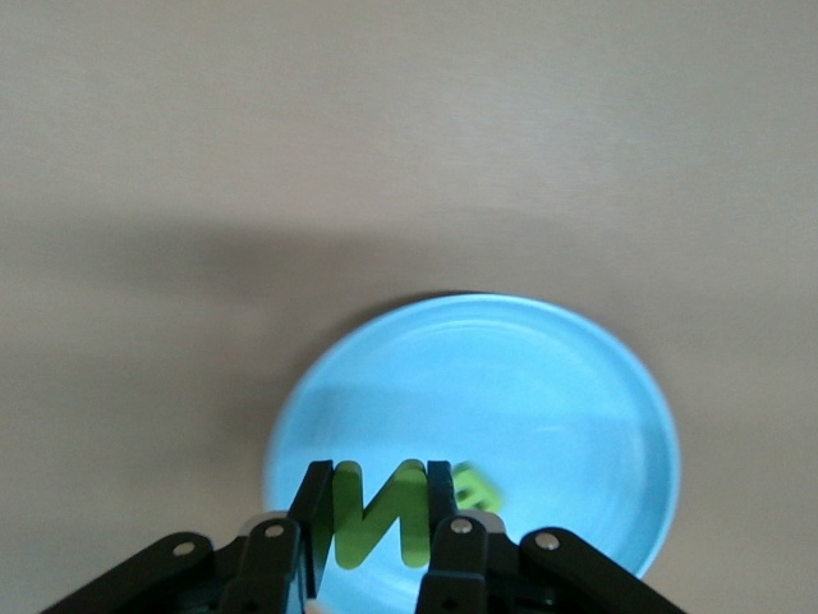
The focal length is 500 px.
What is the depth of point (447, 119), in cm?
22.5
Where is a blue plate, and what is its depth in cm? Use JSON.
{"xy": [506, 384], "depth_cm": 24.8}
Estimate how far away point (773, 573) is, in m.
0.279
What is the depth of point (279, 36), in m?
0.216
